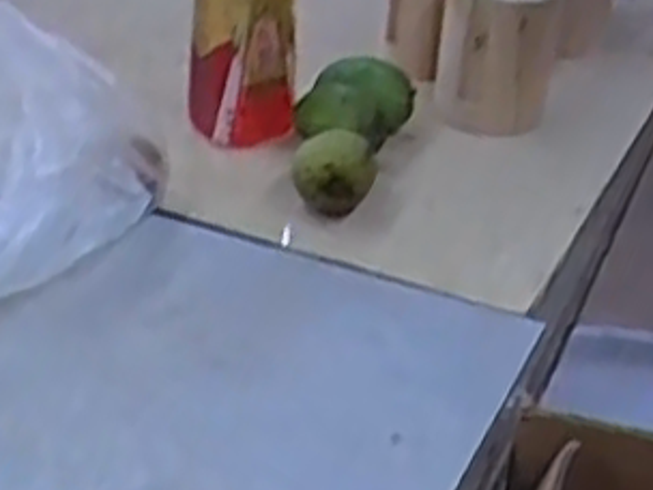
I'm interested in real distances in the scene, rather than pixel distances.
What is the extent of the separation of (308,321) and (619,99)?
17.20 inches

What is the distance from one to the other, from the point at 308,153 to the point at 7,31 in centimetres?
19.3

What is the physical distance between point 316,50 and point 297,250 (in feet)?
2.132

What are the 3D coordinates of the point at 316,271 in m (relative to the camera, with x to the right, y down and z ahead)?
(-0.006, 0.015, 0.755)

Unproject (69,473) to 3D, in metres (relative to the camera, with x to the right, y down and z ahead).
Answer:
(-0.117, 0.104, 0.588)

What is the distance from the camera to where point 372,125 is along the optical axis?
0.856 m

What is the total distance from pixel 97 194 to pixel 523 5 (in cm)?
33.7

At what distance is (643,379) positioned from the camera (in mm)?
1217

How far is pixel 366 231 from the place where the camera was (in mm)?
786

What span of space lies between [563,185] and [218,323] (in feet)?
1.093

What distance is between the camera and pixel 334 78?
880mm

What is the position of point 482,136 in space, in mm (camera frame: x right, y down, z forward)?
(106, -74, 903)

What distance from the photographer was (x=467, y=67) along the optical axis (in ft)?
3.008

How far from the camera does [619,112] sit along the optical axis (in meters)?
1.019

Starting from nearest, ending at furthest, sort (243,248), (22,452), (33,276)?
(22,452), (33,276), (243,248)

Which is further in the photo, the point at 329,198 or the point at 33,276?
the point at 329,198

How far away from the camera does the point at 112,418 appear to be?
0.619m

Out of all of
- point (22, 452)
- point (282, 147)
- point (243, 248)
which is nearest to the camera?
point (22, 452)

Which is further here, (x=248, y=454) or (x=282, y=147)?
(x=282, y=147)

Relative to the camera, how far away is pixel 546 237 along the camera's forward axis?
33.62 inches

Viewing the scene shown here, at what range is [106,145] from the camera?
739 mm

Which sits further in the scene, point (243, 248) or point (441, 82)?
point (441, 82)

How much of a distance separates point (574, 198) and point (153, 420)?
0.382 meters
